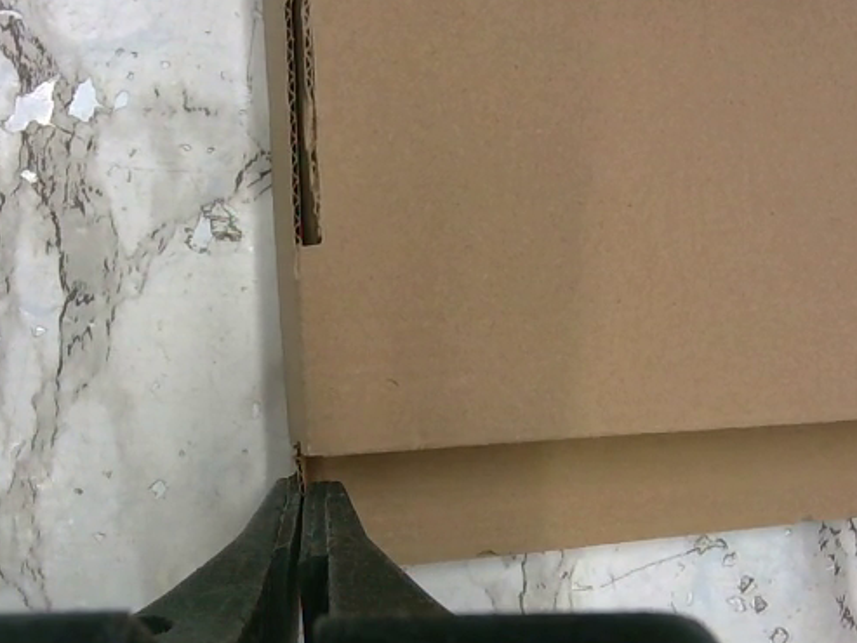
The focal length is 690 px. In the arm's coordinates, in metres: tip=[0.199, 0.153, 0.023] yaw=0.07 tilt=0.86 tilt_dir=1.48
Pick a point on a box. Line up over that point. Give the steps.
Box: pixel (584, 230)
Where the gripper would land: (299, 483)
Error right in the image ~ 0.054 m
Error up in the image ~ 0.053 m
Image right, in the arm's axes = (cos(yaw), sin(yaw)) = (cos(0.07), sin(0.07)) = (0.998, 0.070)
Image up, in the arm's axes = (-sin(yaw), cos(yaw)) = (-0.070, 0.998)
Move = error right * image right + error up * image up = 0.054 * (0.998, 0.070) + 0.053 * (-0.070, 0.998) = (0.050, 0.057) m
Goal = tip + move = (0.199, 0.153) + (0.050, 0.057) = (0.249, 0.210) m
Length of the move = sqrt(0.050**2 + 0.057**2) = 0.076 m
Already lined up (within 0.02 m)? 0.076 >= 0.02, so no
